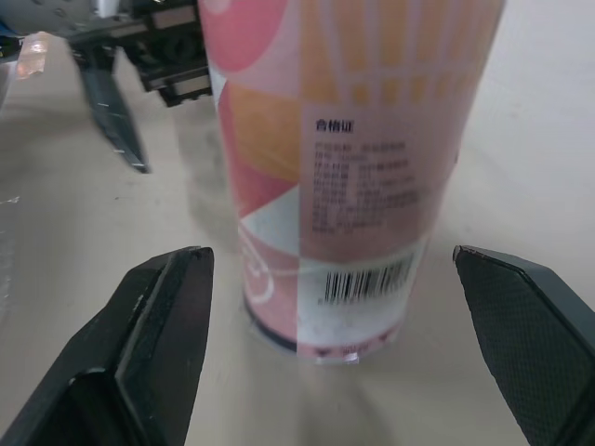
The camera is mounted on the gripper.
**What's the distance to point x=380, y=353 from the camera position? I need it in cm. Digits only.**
12.5

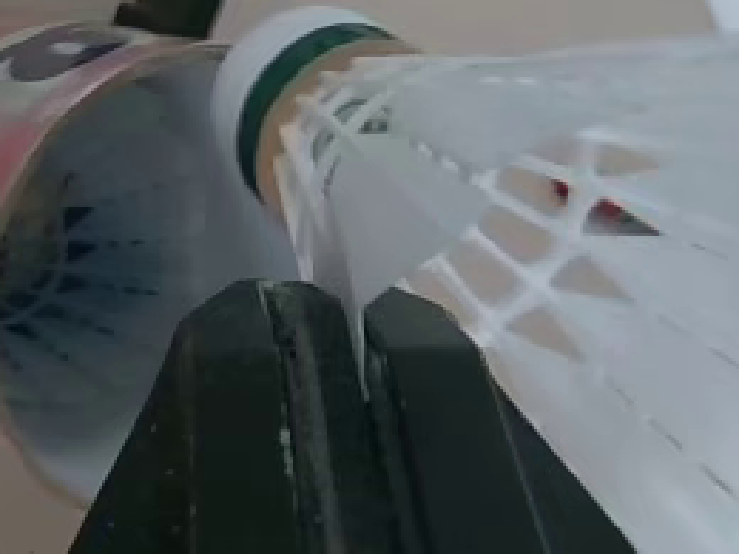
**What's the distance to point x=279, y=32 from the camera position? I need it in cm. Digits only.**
14.1

